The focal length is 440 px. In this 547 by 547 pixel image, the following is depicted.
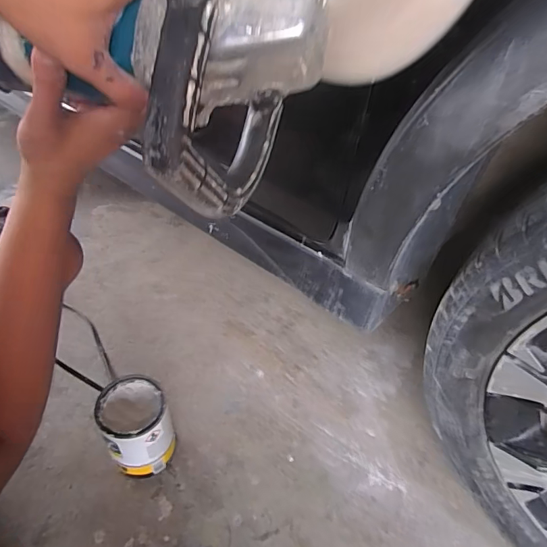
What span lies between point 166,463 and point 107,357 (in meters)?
0.244

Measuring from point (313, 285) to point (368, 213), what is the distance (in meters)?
0.178

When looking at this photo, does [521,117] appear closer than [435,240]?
Yes

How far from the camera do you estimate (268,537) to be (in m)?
0.596

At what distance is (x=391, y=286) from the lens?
0.562 meters

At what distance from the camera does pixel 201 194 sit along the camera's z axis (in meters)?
0.296

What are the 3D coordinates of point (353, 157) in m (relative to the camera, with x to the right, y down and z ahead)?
(0.102, -0.150, 0.593)

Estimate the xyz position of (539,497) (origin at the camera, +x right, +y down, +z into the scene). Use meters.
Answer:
(0.309, 0.263, 0.540)

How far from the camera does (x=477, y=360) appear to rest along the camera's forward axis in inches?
19.06

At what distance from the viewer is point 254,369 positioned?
79.5 cm

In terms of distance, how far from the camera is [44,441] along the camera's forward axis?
671 mm

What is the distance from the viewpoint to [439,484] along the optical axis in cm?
66.8

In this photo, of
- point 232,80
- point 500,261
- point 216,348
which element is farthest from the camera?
point 216,348

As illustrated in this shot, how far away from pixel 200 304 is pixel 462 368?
0.540 meters

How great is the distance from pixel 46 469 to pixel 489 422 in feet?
2.022

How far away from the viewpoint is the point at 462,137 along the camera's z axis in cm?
35.7

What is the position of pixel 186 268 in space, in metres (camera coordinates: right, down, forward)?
(-0.199, -0.010, 0.983)

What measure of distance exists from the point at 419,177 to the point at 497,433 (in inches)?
12.60

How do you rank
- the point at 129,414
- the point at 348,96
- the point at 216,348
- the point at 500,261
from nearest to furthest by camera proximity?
the point at 500,261, the point at 348,96, the point at 129,414, the point at 216,348

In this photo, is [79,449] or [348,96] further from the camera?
[79,449]

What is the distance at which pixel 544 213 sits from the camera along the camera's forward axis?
0.387 meters

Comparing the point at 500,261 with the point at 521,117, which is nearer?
the point at 521,117

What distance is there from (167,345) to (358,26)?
0.639 meters
